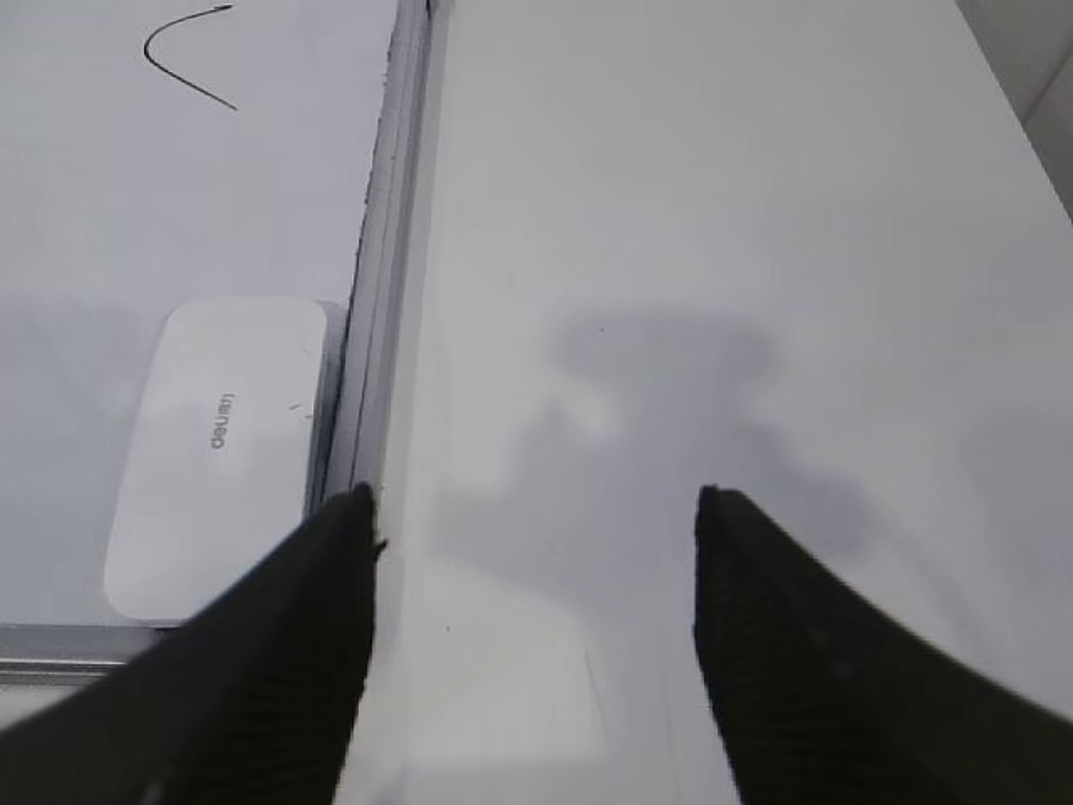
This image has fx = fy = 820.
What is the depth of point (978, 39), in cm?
56.4
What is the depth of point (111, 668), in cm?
27.5
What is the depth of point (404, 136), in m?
0.432
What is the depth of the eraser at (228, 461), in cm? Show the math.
Physical span ≈ 6.4 cm
Edges: (131, 441), (308, 478)
Span in the image = √((308 - 131)² + (478 - 441)²) = 181 px
Distance from the camera = focal length × physical span / span in the image = 820 × 6.4 / 181 = 29.0 cm
